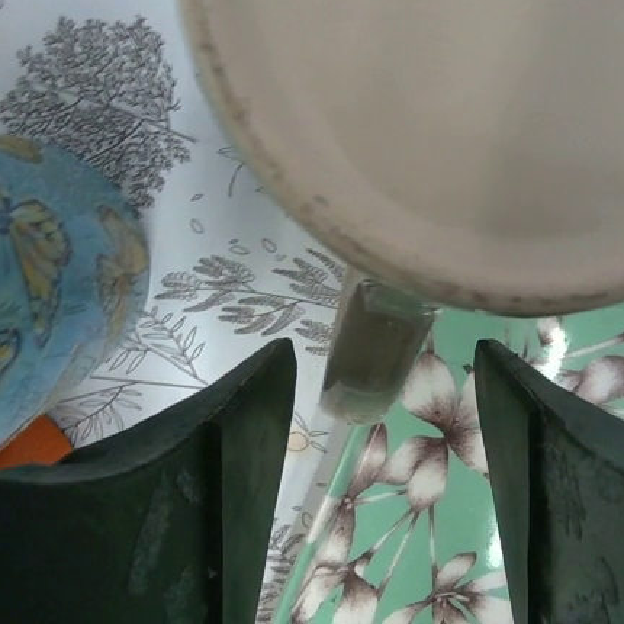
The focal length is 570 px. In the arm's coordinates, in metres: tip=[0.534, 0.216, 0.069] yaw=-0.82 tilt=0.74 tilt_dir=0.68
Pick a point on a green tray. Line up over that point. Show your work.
Green tray: at (402, 550)
Spot straight below the gripper: (373, 317)
Error right in the picture ~ 0.010 m
Error up in the picture ~ -0.092 m
Picture right, in the arm's axes = (cos(yaw), sin(yaw)) = (cos(-0.82), sin(-0.82)) = (0.682, -0.731)
Picture up, in the arm's axes = (-sin(yaw), cos(yaw)) = (0.731, 0.682)
Move = error right * picture right + error up * picture up = 0.010 * (0.682, -0.731) + (-0.092) * (0.731, 0.682) = (-0.060, -0.070) m
Target = tip + move = (0.534, 0.216) + (-0.060, -0.070) = (0.474, 0.146) m
Length of the move = sqrt((-0.060)**2 + (-0.070)**2) = 0.092 m
Lined up before moving (within 0.02 m)? 0.092 >= 0.02, so no
